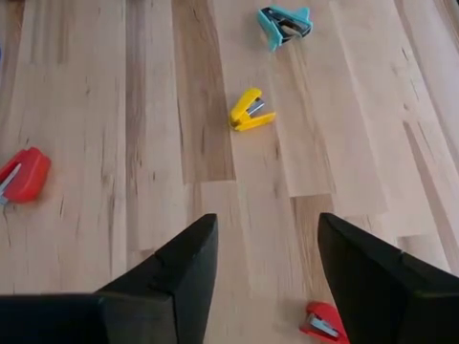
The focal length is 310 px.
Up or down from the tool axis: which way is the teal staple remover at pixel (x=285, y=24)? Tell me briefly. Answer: Move the gripper up.
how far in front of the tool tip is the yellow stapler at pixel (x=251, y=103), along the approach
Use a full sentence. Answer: To be level with the yellow stapler at pixel (x=251, y=103), the gripper must still advance 18.2 cm.
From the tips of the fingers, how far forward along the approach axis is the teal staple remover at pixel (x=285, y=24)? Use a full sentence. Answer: For the fingertips to be even with the teal staple remover at pixel (x=285, y=24), the arm must advance 25.5 cm.
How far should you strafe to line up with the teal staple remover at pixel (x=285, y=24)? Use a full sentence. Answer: The side offset from the fingertips to the teal staple remover at pixel (x=285, y=24) works out to 3.2 cm to the right.
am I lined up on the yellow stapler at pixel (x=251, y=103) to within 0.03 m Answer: yep
